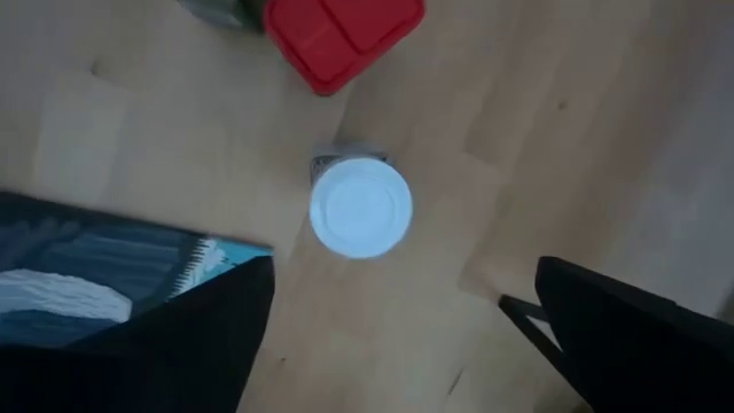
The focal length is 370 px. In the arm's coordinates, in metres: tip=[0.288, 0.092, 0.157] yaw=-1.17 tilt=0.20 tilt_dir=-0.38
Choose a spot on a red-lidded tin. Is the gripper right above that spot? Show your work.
Red-lidded tin: pixel (342, 41)
Spot straight below the gripper: (376, 225)
Error right in the image ≈ -0.012 m
Error up in the image ≈ 0.078 m
Image right, in the arm's axes = (cos(yaw), sin(yaw)) = (cos(-1.17), sin(-1.17)) = (0.390, -0.921)
Image up, in the arm's axes = (-sin(yaw), cos(yaw)) = (0.921, 0.390)
Move = error right × image right + error up × image up = -0.012 × (0.390, -0.921) + 0.078 × (0.921, 0.390) = (0.067, 0.041) m
Goal = tip + move = (0.288, 0.092) + (0.067, 0.041) = (0.355, 0.133) m
Distance to move = √(0.067² + 0.041²) = 0.079 m
Lined up (within 0.02 m)? 0.079 ≥ 0.02, so no
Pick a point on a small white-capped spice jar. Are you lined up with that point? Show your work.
Small white-capped spice jar: pixel (360, 207)
Spot straight below the gripper: (376, 225)
Error right in the image ≈ -0.006 m
Error up in the image ≈ 0.008 m
Image right, in the arm's axes = (cos(yaw), sin(yaw)) = (cos(-1.17), sin(-1.17)) = (0.390, -0.921)
Image up, in the arm's axes = (-sin(yaw), cos(yaw)) = (0.921, 0.390)
Move = error right × image right + error up × image up = -0.006 × (0.390, -0.921) + 0.008 × (0.921, 0.390) = (0.005, 0.009) m
Goal = tip + move = (0.288, 0.092) + (0.005, 0.009) = (0.293, 0.101) m
Distance to move = √(0.005² + 0.009²) = 0.010 m
Lined up (within 0.02 m)? 0.010 < 0.02, so yes
